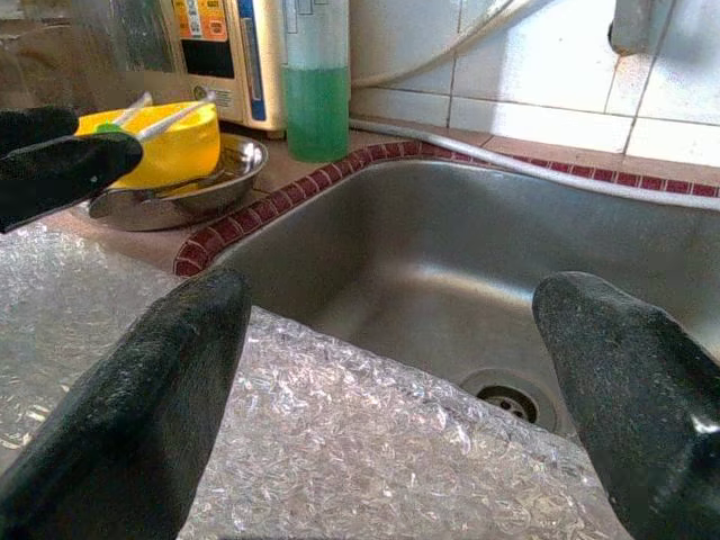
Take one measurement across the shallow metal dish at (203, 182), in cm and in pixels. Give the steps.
True size ≈ 12.2 cm
Opposite edges: (114, 227), (266, 152)
Size in the image = √((266 − 114)² + (227 − 152)²) = 169 px
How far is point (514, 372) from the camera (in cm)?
42.2
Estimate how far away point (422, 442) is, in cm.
13.9
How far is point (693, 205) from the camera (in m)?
0.37
